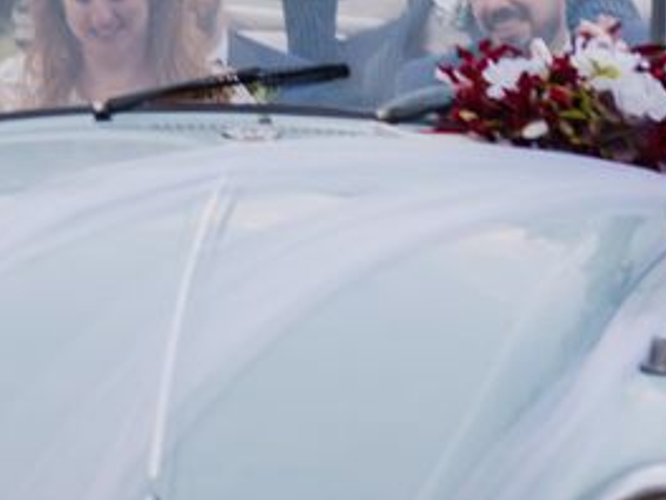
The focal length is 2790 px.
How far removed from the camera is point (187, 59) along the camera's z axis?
5236 millimetres

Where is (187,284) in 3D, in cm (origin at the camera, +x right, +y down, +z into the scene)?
(-22, 5, 425)

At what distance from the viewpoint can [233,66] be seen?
5.20 metres

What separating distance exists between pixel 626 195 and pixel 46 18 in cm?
118

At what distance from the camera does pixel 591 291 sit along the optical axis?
4447 millimetres

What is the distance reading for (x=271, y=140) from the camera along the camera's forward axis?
4843 mm

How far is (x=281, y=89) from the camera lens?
5.16 m

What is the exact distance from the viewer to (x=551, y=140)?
5.07 m

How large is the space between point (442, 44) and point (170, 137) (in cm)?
62

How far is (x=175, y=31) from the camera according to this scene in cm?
525

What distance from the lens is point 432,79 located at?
5.20 meters

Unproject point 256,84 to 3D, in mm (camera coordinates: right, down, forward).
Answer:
(-142, -305, 5134)

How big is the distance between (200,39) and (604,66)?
0.77 metres

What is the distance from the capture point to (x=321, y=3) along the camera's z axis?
17.1ft

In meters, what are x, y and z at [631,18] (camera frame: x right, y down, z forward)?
(0.58, -0.44, 5.36)
